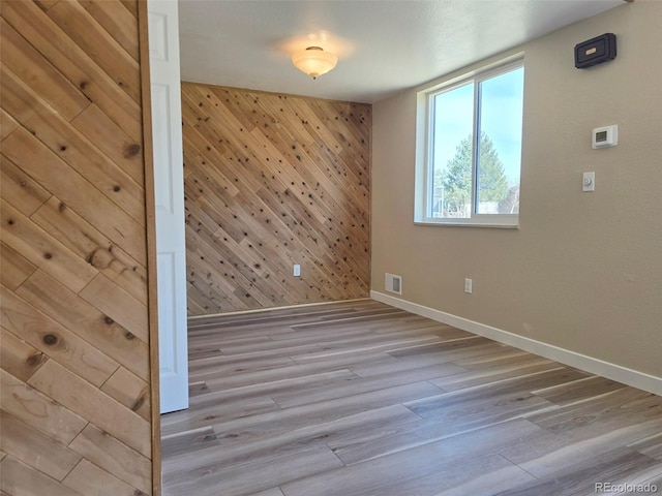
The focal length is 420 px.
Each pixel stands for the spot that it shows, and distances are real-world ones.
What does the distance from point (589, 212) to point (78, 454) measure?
2.77 meters

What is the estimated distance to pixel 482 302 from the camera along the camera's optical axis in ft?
11.0

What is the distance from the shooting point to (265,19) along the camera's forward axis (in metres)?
2.56

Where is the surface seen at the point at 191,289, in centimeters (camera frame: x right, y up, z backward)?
(-130, -39, -394)

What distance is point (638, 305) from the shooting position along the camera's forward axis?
2.32 m

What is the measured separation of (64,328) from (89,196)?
14.9 inches

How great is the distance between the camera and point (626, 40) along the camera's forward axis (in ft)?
7.61

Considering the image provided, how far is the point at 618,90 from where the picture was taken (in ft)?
7.77

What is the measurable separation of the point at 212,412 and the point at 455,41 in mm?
2776

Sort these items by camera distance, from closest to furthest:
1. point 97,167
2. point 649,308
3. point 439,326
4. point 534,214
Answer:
point 97,167
point 649,308
point 534,214
point 439,326

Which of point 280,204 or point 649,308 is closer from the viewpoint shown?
point 649,308

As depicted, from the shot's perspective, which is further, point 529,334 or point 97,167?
point 529,334

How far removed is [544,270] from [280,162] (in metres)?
2.60

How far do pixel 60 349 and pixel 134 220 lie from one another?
42 cm

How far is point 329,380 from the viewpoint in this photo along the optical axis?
2.43m

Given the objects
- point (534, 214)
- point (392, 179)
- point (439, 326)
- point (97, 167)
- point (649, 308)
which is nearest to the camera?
point (97, 167)

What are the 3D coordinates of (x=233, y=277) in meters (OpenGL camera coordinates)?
(-0.95, -0.29, -4.10)

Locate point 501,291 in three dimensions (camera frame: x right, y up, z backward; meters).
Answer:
(1.28, -0.33, -3.17)

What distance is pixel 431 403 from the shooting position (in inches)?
84.4

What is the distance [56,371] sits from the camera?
1.18 meters

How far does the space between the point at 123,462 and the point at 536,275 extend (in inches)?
104

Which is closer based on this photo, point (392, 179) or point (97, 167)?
point (97, 167)

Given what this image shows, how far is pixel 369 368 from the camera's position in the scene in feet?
8.63
